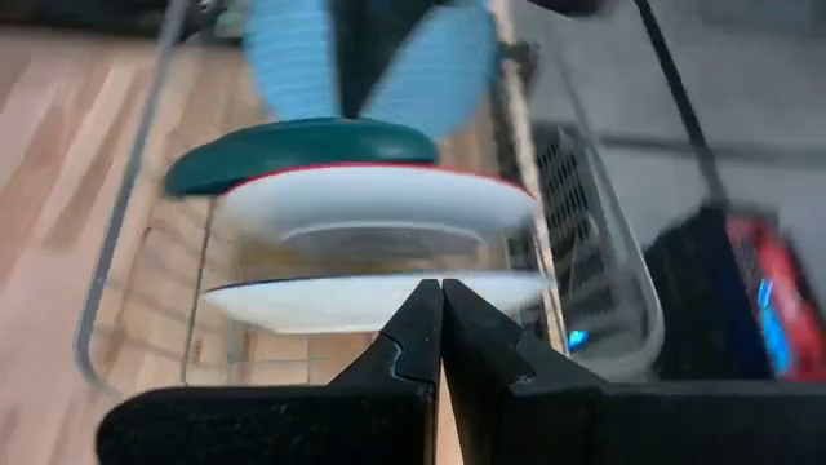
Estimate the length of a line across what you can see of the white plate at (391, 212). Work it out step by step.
Real size: about 18.7 cm
Opposite edges: (221, 211), (532, 211)
Apparent size = 532 - 221 = 311 px
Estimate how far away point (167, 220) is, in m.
0.40
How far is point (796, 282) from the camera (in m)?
0.93
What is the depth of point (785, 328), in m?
0.87
